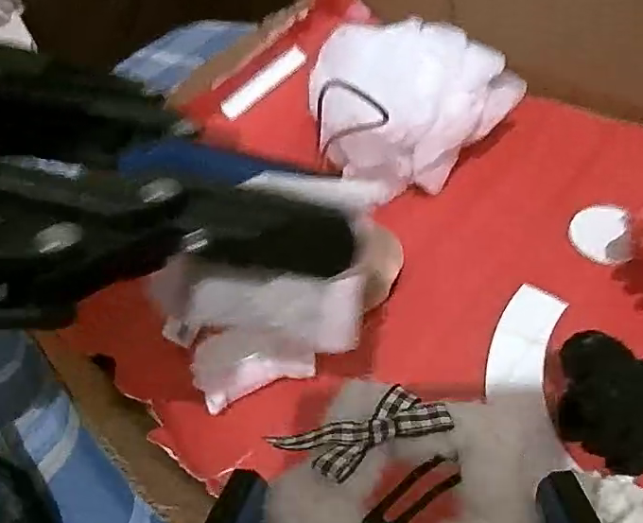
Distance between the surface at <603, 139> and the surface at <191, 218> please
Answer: 21.8 centimeters.
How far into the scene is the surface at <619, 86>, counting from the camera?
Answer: 25.0 centimeters.
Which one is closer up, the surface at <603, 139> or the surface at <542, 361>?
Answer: The surface at <542, 361>.
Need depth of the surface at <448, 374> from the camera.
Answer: 19.9 centimeters.
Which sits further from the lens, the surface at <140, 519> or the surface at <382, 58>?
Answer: The surface at <382, 58>.
